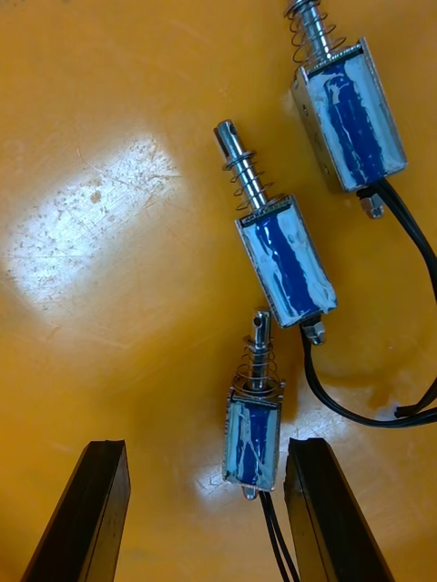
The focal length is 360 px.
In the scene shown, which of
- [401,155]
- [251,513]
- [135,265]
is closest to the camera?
[401,155]

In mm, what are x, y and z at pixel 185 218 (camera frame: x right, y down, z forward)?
(-7, -18, 99)

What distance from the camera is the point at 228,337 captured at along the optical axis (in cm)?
10.8

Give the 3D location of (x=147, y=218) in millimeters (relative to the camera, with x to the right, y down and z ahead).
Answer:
(-17, -18, 99)

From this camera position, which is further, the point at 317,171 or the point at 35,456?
the point at 35,456

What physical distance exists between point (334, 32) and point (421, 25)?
0.067ft

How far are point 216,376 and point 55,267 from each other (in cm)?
5.8

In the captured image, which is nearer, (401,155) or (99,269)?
(401,155)

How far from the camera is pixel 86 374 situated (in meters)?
0.113

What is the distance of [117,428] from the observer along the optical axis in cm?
11.8

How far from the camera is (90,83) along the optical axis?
0.091 m

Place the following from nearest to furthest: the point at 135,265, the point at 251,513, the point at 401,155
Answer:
the point at 401,155 < the point at 135,265 < the point at 251,513

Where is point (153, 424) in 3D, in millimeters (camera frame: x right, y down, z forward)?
(-19, 47, 117)

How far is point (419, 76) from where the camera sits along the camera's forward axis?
0.087 m

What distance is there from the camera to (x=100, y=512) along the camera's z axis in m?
0.077

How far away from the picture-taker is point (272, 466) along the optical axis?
0.330 feet

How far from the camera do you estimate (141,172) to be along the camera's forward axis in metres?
0.096

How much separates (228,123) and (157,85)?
0.022 metres

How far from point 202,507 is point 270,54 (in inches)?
5.62

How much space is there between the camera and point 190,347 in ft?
0.359

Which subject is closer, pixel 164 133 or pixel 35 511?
pixel 164 133

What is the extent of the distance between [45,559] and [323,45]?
12.1 centimetres

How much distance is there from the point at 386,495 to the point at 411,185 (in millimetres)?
103
